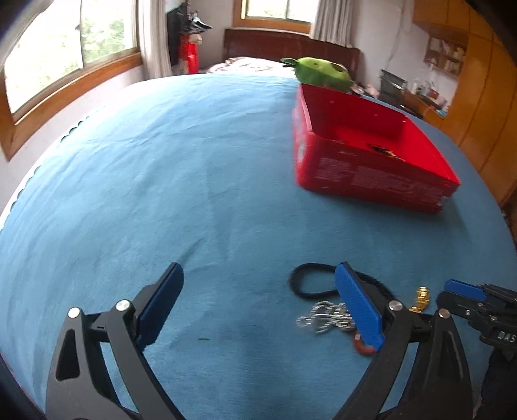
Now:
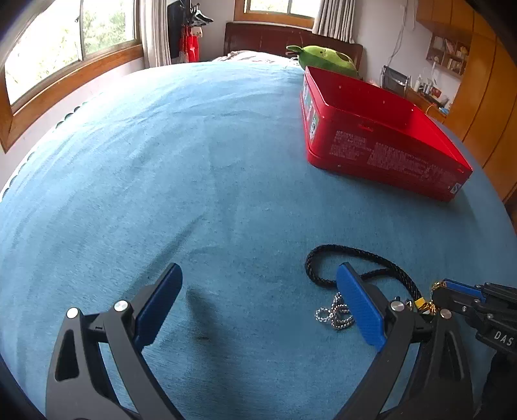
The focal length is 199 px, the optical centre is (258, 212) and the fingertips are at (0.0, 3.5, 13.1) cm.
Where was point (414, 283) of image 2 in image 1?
[393, 294]
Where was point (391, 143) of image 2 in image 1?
[373, 165]
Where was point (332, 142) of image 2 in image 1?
[317, 167]
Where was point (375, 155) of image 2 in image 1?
[358, 176]
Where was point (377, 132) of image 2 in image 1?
[360, 156]
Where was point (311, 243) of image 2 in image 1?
[295, 261]
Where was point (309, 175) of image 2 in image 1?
[296, 198]
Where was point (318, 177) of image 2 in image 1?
[304, 199]
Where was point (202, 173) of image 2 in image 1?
[201, 198]
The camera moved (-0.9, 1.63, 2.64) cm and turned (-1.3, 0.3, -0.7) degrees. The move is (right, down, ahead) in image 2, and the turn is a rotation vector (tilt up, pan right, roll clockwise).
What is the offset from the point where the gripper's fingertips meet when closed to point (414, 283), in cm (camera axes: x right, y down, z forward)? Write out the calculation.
Same point in image 1: (393, 294)
Lens distortion: too large to triangulate
Depth by eye: about 12.7 cm
Right of the camera: about 13.8 cm
Down from the camera: about 6.3 cm
From the fingertips = (right, down, depth) - fingertips = (13.8, 6.3, 12.7) - (0.0, 3.5, 13.1) = (13.8, 2.8, -0.4) cm
Between the fingers? no
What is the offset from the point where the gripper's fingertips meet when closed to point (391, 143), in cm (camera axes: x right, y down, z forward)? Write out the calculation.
Same point in image 1: (373, 165)
Lens distortion: too large to triangulate
Depth by eye: about 16.0 cm
Right of the camera: about 13.5 cm
Down from the camera: about -7.0 cm
From the fingertips = (right, down, depth) - fingertips = (13.5, -7.0, 16.0) - (0.0, 3.5, 13.1) = (13.5, -10.5, 2.9) cm
Between the fingers? no
